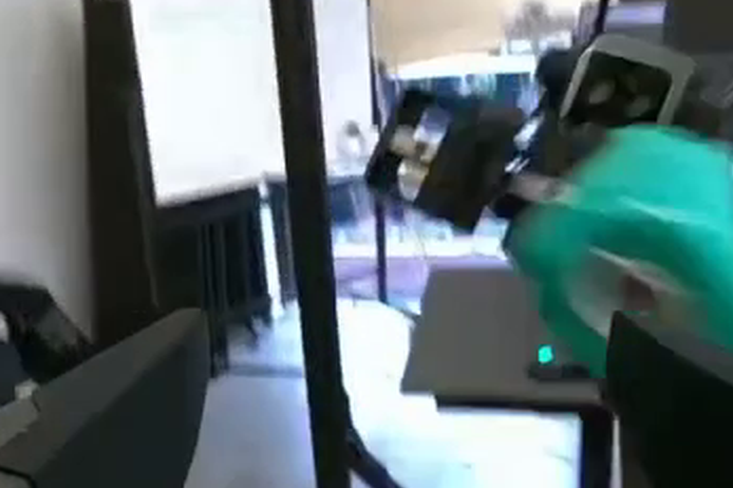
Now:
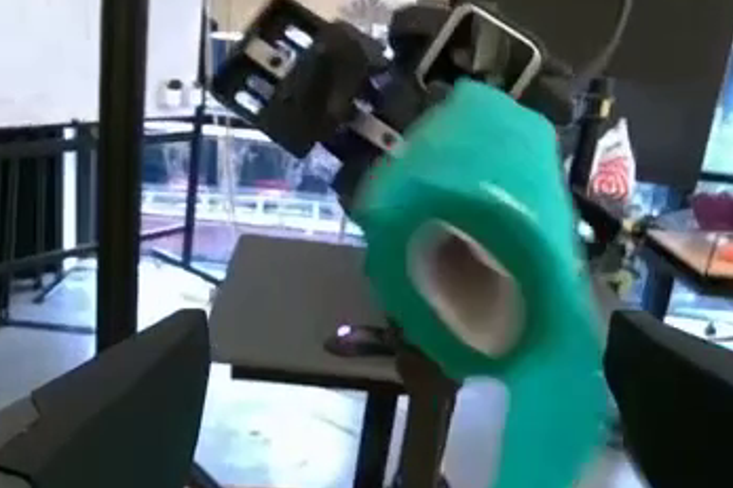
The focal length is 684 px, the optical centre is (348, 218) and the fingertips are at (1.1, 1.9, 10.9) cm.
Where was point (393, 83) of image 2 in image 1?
[544, 126]
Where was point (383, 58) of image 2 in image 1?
[525, 113]
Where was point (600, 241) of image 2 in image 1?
out of view
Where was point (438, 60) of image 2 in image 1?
[574, 106]
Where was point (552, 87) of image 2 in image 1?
[707, 98]
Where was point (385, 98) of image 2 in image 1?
[537, 146]
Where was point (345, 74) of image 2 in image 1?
[497, 147]
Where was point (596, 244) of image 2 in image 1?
out of view
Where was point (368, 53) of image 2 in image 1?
[509, 118]
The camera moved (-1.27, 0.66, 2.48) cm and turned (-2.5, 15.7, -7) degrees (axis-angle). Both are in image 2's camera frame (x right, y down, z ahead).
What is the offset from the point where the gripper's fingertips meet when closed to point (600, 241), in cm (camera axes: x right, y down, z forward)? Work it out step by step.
In image 1: out of view, so can't triangulate
Depth ≈ 28.7 cm
Right of the camera = (x − centre x) × depth / focal length = (600 − 348) × 28.7 / 684 = 10.6 cm
Down from the camera = (y − centre y) × depth / focal length = (241 − 218) × 28.7 / 684 = 1.0 cm
Offset = (right, down, depth) − fingertips = (10.6, 1.0, 28.7) − (1.1, 1.9, 10.9) = (9.5, -0.9, 17.8) cm
If I closed now, would that point be between the fingertips? no
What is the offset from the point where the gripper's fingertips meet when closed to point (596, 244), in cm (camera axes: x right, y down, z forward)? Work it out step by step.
In image 1: out of view, so can't triangulate
Depth ≈ 28.5 cm
Right of the camera = (x − centre x) × depth / focal length = (596 − 348) × 28.5 / 684 = 10.3 cm
Down from the camera = (y − centre y) × depth / focal length = (244 − 218) × 28.5 / 684 = 1.1 cm
Offset = (right, down, depth) − fingertips = (10.3, 1.1, 28.5) − (1.1, 1.9, 10.9) = (9.2, -0.8, 17.6) cm
If I closed now, would that point be between the fingertips? no
